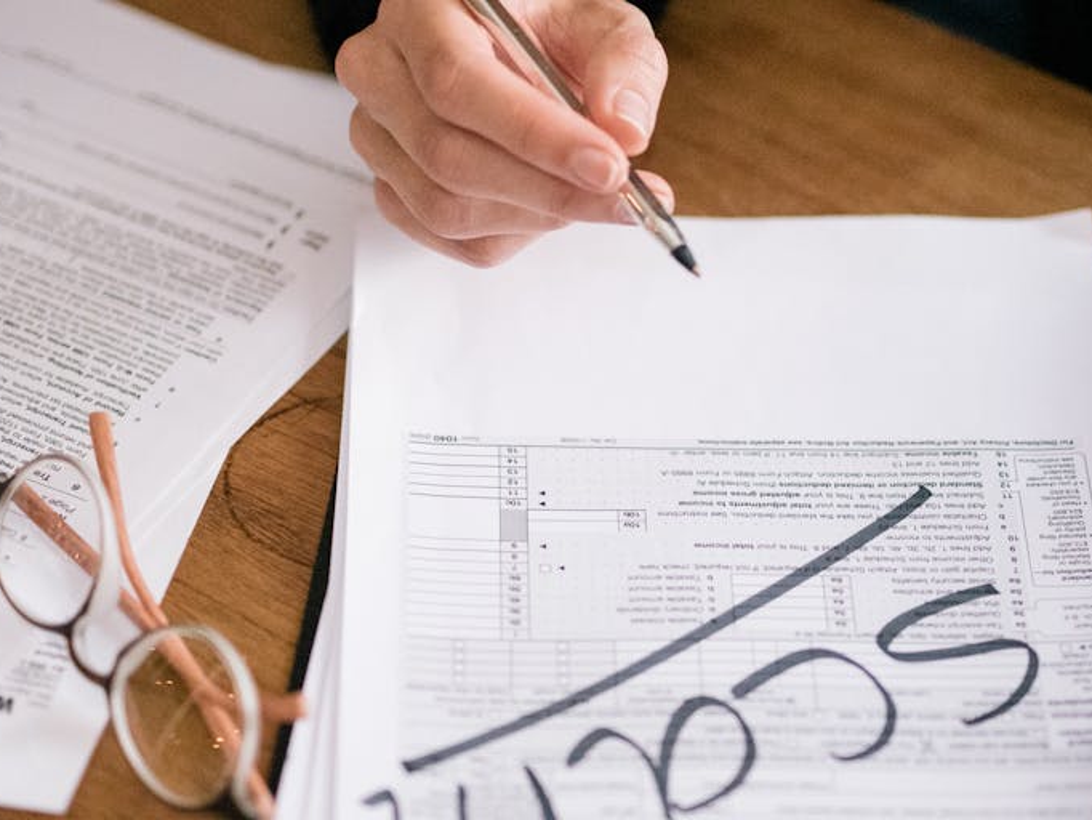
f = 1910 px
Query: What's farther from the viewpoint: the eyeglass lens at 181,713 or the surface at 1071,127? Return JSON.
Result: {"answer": "surface at 1071,127"}
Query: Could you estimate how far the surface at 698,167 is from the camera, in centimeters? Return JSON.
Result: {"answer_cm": 62.0}
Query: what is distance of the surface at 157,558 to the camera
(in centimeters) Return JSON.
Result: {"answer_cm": 51.3}
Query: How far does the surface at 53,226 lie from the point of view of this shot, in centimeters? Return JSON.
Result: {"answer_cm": 58.7}
